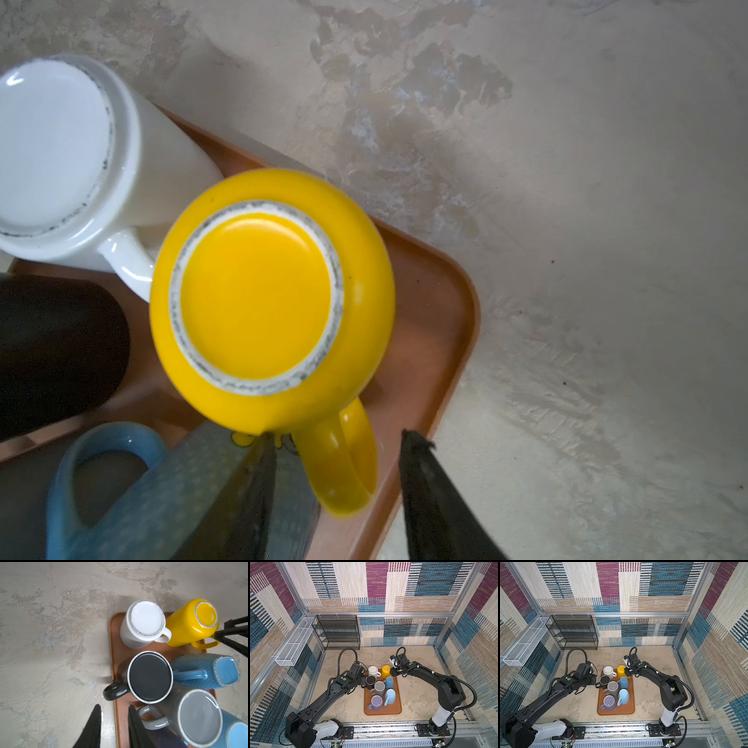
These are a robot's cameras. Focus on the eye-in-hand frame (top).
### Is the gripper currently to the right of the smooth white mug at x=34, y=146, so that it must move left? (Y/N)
Y

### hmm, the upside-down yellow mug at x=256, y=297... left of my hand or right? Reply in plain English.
For alignment with the upside-down yellow mug at x=256, y=297, the direction of travel is left.

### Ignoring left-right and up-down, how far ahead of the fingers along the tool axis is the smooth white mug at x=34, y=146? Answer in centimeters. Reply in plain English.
The smooth white mug at x=34, y=146 lies ahead of the gripper tips, along the gripper axis, by 7.4 cm.

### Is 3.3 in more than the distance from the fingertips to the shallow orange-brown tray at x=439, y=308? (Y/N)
N

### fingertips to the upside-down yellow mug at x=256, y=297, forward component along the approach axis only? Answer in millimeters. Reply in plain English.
Counting only the direction the gripper points, the upside-down yellow mug at x=256, y=297 is ahead of the jaw tips by 17 mm.

